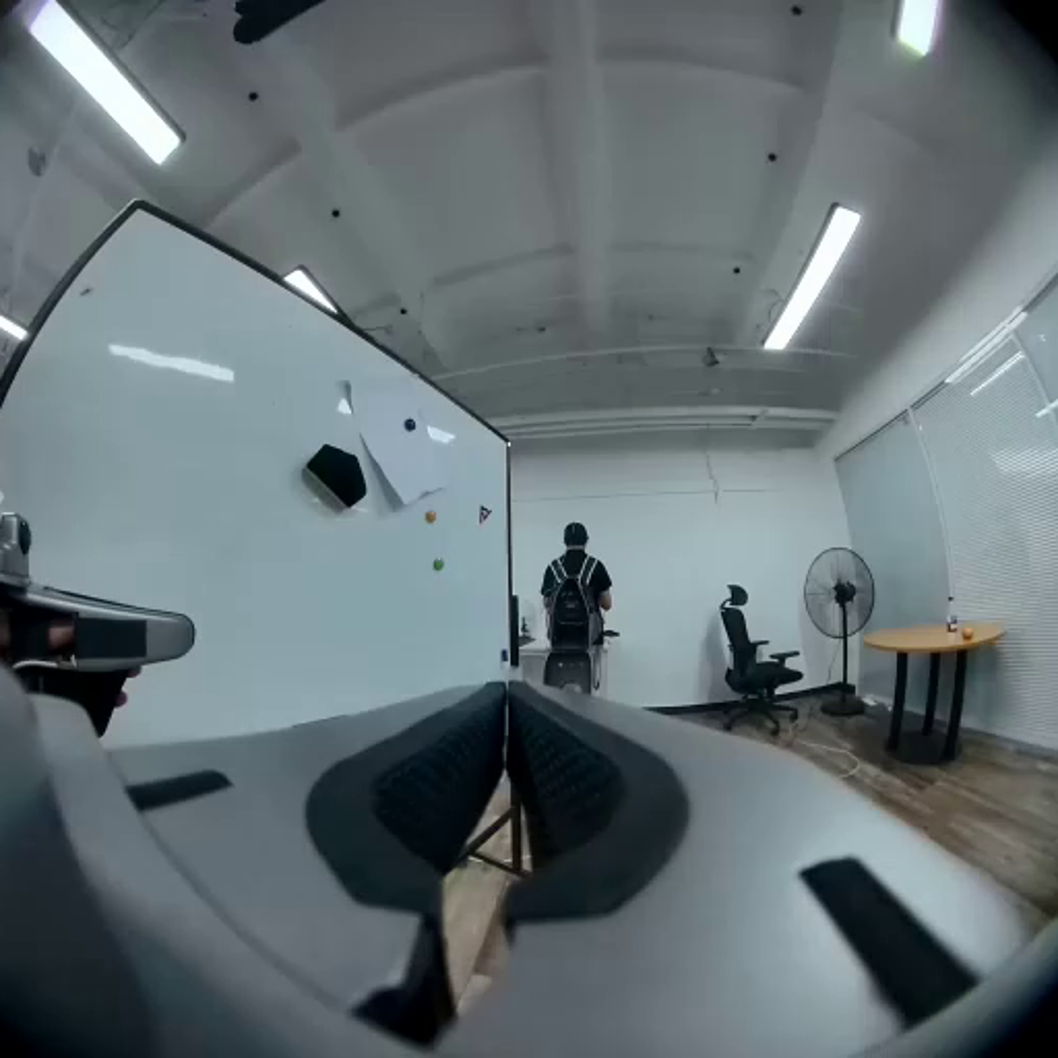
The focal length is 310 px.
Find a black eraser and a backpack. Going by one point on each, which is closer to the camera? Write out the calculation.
Black eraser: pixel (335, 476), depth ≈ 52.0 cm
Backpack: pixel (573, 600), depth ≈ 198.2 cm
Comparison: 52.0 < 198.2
Closer to the camera: black eraser
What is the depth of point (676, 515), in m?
2.96
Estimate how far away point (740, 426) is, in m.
2.64
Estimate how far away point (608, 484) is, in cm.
322.1
